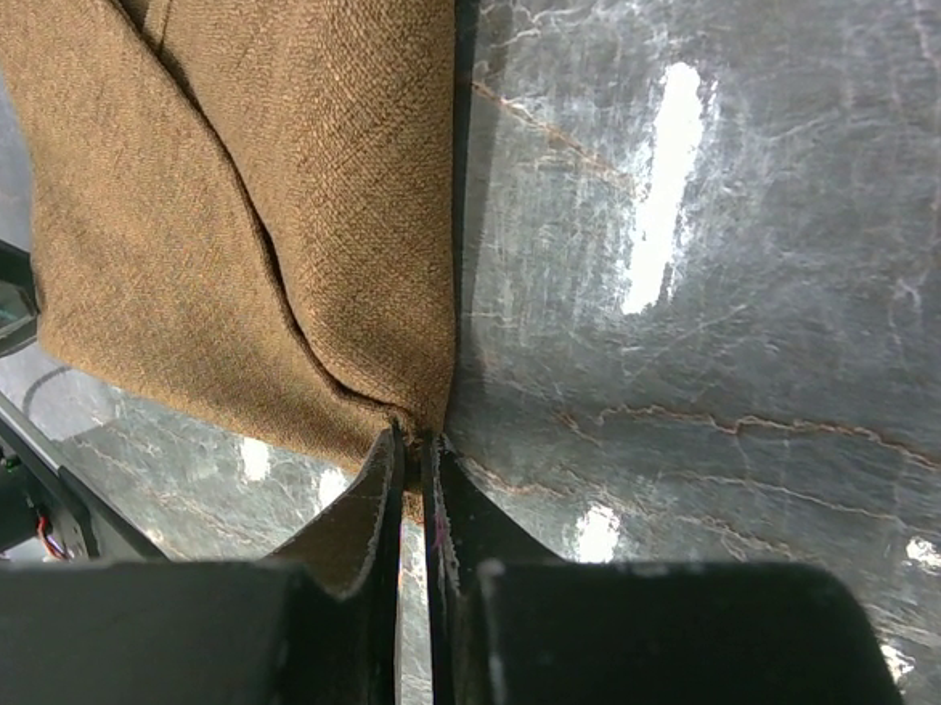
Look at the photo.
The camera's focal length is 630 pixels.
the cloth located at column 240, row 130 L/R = left
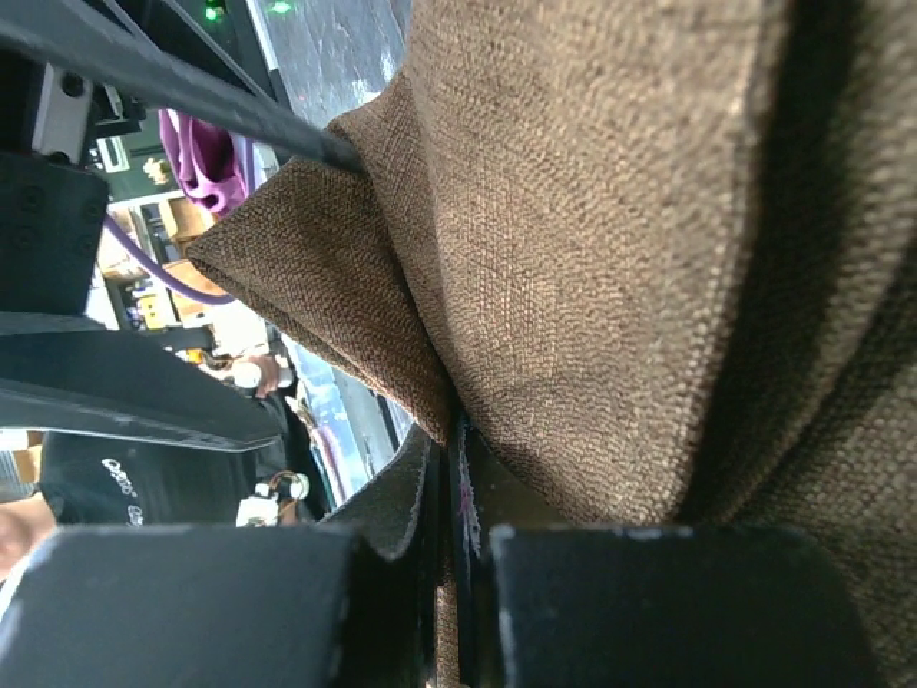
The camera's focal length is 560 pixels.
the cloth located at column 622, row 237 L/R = right
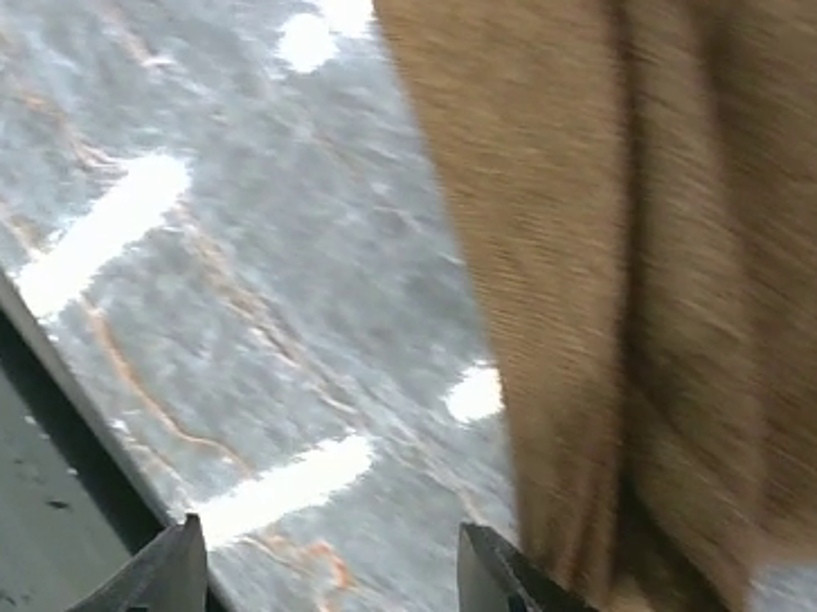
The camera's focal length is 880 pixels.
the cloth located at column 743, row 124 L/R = right
